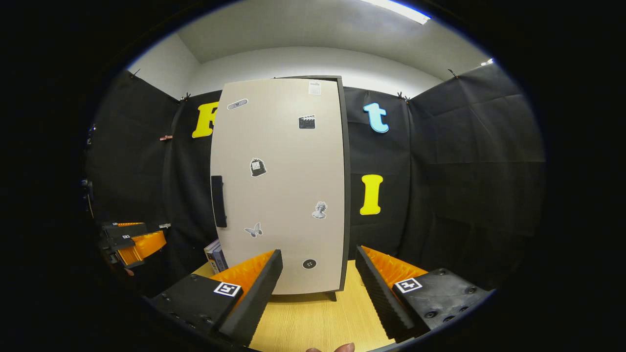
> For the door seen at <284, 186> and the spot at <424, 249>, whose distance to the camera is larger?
The spot at <424, 249>.
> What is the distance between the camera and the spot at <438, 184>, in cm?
68.0cm.
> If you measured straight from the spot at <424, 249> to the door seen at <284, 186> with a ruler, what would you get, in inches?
38.0in.
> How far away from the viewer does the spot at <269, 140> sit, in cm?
31.7cm.
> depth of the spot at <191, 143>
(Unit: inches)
29.9in.
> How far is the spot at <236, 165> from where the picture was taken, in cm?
30.2cm.
